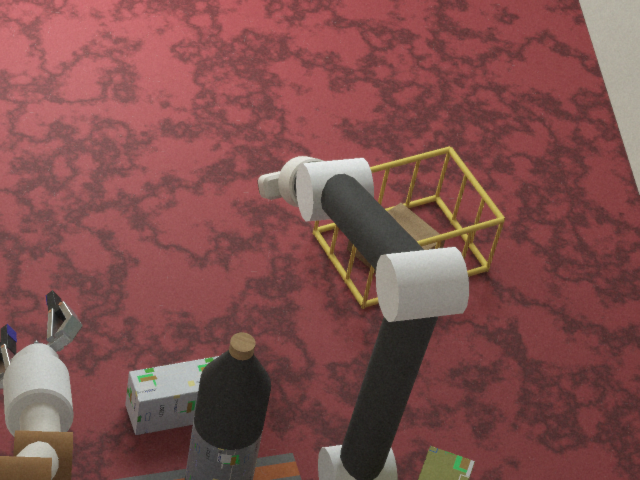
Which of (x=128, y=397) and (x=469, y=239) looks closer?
(x=128, y=397)

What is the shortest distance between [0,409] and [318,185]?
1.768 ft

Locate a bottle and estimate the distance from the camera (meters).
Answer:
(229,415), 2.158 meters

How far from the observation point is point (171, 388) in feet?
7.761

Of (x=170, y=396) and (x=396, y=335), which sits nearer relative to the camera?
(x=396, y=335)

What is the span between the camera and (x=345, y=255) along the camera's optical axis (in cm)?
268.0

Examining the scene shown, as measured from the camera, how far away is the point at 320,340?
255.8cm

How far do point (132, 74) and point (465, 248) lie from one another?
25.40 inches

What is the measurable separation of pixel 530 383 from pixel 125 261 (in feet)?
2.016

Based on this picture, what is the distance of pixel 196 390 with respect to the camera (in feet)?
7.773

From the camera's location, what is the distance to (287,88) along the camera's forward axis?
2920mm

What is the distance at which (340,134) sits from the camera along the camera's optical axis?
2862 millimetres

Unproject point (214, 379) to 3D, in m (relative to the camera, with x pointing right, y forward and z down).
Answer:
(-0.127, 2.152, 0.169)

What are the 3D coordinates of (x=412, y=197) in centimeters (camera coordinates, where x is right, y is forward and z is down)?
(14.5, 278.7, -6.6)

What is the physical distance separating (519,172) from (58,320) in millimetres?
1076

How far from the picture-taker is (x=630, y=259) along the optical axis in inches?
108.79

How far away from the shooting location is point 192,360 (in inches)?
98.35

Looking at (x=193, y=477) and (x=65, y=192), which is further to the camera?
(x=65, y=192)
